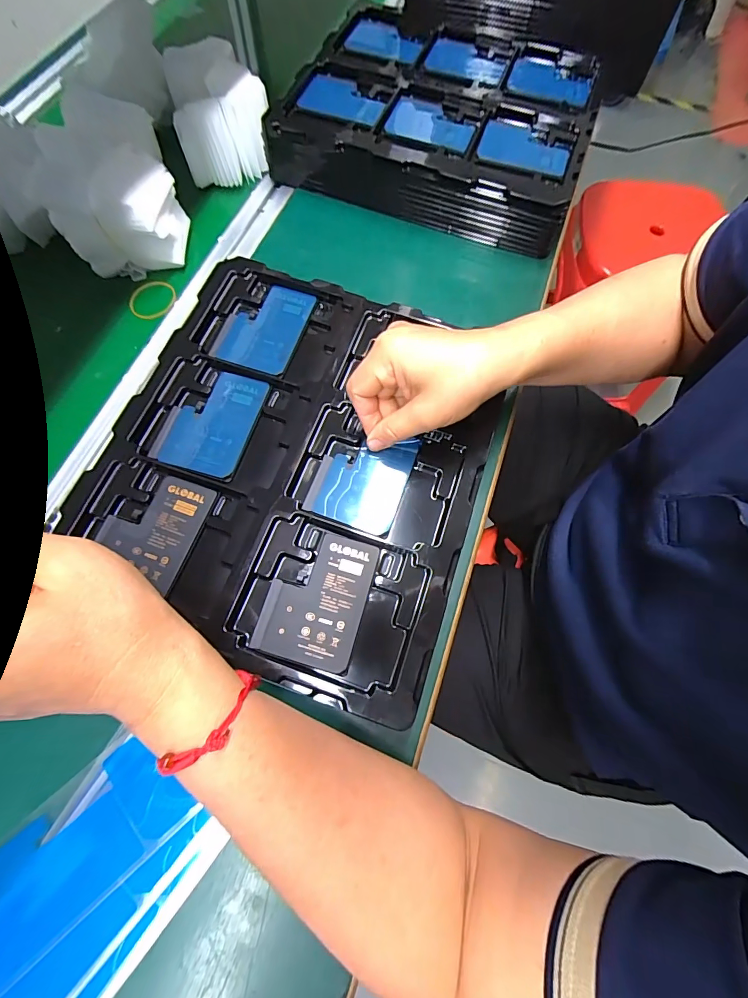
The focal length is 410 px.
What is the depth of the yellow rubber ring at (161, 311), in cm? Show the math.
Endpoints: (128, 301), (176, 301)
True span: about 4.8 cm
Span in the image = 176 - 128 = 48 px
Depth = focal length * true span / span in the image = 410 * 4.8 / 48 = 41.0 cm
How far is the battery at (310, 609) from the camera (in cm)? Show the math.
Endpoints: (335, 534), (296, 663)
True span: about 9.3 cm
Span in the image = sqrt((335 - 296)^2 + (663 - 534)^2) = 135 px
Depth = focal length * true span / span in the image = 410 * 9.3 / 135 = 28.2 cm
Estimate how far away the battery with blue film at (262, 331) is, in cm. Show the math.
Endpoints: (281, 286), (244, 368)
True span: about 7.9 cm
Span in the image = sqrt((281 - 244)^2 + (368 - 286)^2) = 90 px
Depth = focal length * true span / span in the image = 410 * 7.9 / 90 = 36.0 cm
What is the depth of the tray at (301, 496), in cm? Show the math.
Endpoints: (68, 495), (439, 636)
True span: about 30.5 cm
Span in the image = sqrt((439 - 68)^2 + (636 - 495)^2) = 397 px
Depth = focal length * true span / span in the image = 410 * 30.5 / 397 = 31.5 cm
